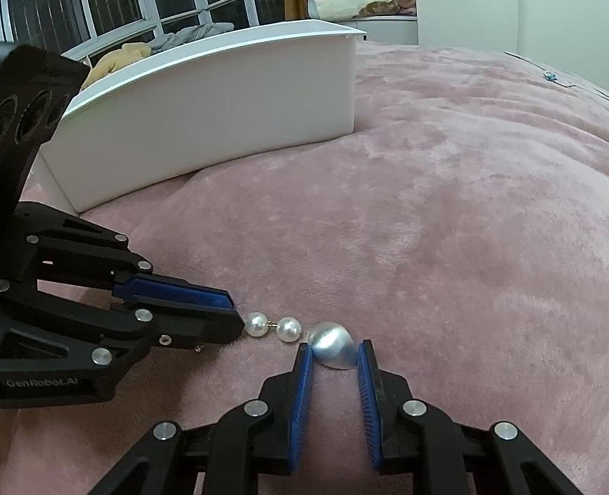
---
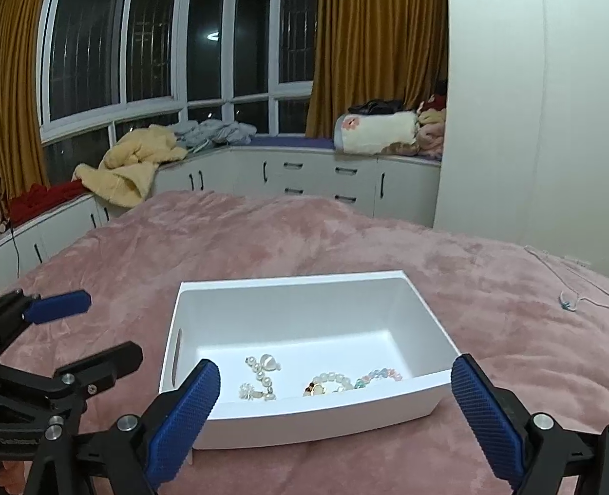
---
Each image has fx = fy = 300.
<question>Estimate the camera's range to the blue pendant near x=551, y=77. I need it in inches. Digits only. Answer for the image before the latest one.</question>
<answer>10.9</answer>
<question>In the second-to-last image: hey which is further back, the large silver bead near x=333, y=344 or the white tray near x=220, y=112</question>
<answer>white tray</answer>
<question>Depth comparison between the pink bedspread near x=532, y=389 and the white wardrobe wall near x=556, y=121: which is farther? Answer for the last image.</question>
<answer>white wardrobe wall</answer>
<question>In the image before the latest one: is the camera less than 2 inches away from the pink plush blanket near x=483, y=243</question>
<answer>Nope</answer>
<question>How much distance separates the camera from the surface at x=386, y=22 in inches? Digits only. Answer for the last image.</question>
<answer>62.8</answer>
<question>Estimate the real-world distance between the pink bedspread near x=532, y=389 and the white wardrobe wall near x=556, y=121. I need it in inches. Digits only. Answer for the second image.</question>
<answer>42.6</answer>
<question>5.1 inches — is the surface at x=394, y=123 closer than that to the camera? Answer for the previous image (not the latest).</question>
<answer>Nope</answer>
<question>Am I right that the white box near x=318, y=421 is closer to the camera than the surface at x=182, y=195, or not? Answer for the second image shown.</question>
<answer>Yep</answer>
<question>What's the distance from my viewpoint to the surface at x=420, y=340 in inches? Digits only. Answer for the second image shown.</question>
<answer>13.1</answer>
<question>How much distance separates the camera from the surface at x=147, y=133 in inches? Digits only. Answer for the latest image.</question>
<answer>60.7</answer>
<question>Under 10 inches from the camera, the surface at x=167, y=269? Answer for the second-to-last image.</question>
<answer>Yep</answer>
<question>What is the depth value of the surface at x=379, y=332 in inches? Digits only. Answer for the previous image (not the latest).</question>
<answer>4.6</answer>
